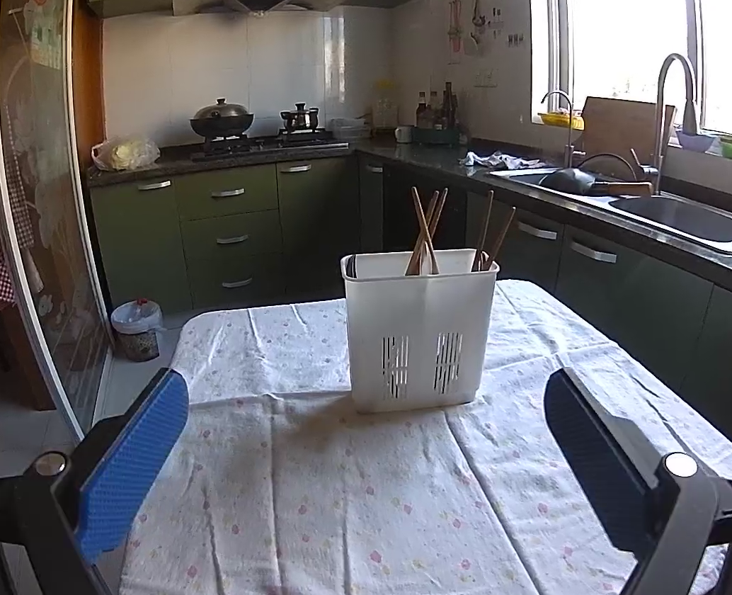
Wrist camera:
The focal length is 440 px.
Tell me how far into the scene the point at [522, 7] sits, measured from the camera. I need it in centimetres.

148.3 centimetres

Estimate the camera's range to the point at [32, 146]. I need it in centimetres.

100.5 centimetres

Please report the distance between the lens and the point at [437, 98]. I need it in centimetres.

208.4 centimetres

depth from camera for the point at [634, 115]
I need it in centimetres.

116.9 centimetres

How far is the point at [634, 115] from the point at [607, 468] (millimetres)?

1525 millimetres

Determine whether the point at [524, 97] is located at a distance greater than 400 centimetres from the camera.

No

